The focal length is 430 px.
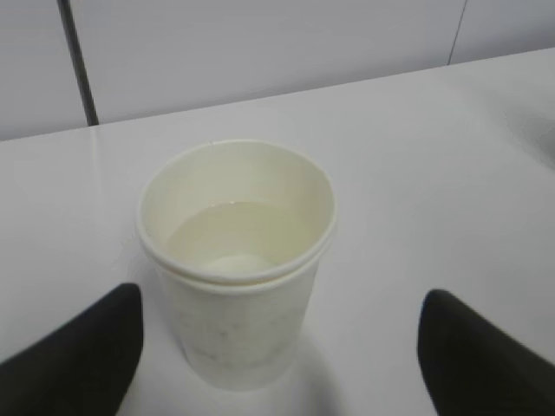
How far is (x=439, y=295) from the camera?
0.371 feet

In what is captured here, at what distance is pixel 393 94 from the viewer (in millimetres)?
416

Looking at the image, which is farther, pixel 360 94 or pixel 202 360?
pixel 360 94

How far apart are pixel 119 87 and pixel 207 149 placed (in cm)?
21.1

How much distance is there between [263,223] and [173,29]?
0.215 meters

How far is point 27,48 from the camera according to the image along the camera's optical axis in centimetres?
30.6

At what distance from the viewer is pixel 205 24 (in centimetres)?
34.9

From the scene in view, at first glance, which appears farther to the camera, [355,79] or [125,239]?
[355,79]

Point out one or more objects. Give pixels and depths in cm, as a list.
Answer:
- cup (236, 287): 12.0 cm

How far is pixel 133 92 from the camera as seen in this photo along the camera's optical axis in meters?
0.357

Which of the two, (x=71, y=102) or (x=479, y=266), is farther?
(x=71, y=102)

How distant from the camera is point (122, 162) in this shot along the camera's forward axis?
0.309m

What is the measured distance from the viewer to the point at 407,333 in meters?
0.204

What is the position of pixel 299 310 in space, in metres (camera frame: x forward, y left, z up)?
(0.161, -0.008, -0.044)

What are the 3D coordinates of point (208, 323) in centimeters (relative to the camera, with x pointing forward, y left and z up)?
(13.9, 2.2, -4.2)

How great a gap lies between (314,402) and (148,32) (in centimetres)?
28.8

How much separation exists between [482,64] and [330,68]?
0.186 meters

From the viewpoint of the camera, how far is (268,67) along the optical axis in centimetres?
39.8
